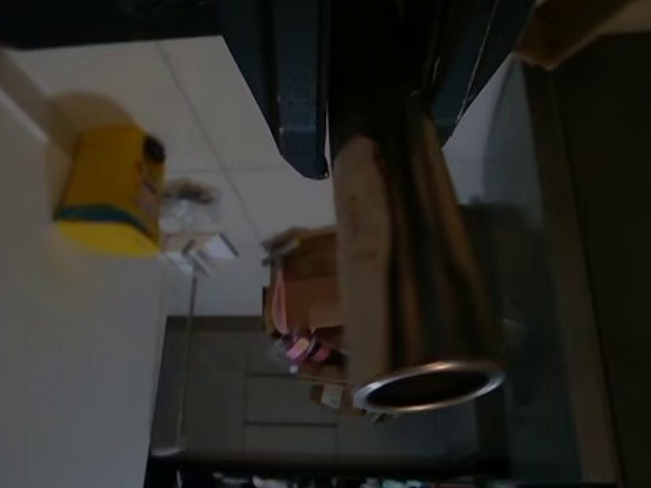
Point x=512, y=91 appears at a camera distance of 115.9 cm.
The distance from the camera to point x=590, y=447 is 83.5 cm.
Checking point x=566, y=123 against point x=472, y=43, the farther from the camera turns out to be point x=566, y=123.
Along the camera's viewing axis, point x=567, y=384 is 87.5 cm out.
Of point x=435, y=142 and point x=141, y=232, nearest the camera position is point x=435, y=142.
